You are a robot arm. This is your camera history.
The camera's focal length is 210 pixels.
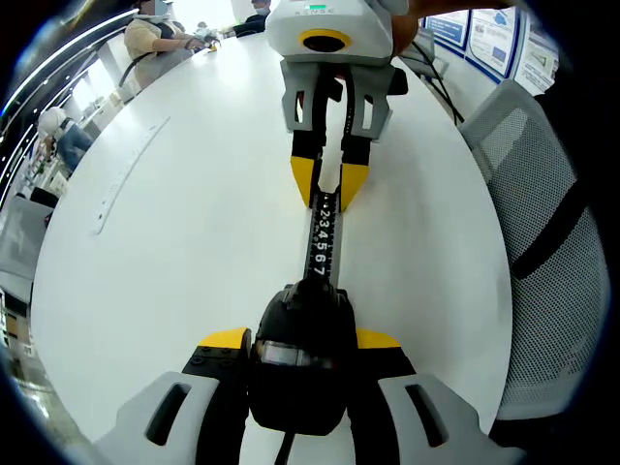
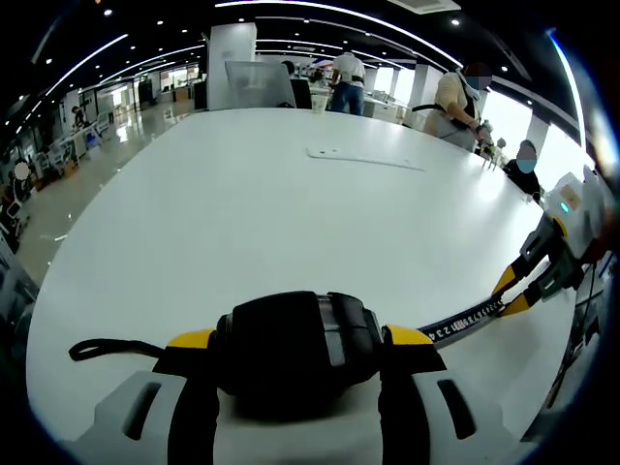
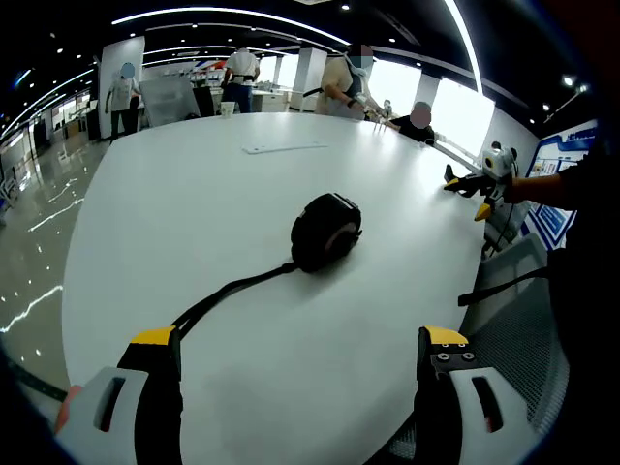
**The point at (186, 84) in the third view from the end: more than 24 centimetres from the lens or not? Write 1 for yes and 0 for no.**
1

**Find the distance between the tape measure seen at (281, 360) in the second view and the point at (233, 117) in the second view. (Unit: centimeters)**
84.7 centimetres

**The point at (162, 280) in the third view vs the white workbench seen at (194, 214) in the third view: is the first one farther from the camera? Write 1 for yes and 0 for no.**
0

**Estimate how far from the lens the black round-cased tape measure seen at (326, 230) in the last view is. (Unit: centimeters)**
21.0 centimetres

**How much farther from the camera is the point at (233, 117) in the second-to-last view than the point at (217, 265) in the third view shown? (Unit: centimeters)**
43.9 centimetres

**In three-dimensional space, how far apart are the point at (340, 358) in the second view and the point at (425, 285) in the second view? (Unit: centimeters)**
18.1 centimetres

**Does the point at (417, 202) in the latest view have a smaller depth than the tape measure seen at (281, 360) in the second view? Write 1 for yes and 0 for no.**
0

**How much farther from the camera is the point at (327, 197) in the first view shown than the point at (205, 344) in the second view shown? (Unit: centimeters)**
10.9 centimetres

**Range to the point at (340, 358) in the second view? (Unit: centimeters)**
6.2 centimetres

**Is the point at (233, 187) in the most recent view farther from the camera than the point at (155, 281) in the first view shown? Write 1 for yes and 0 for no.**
1

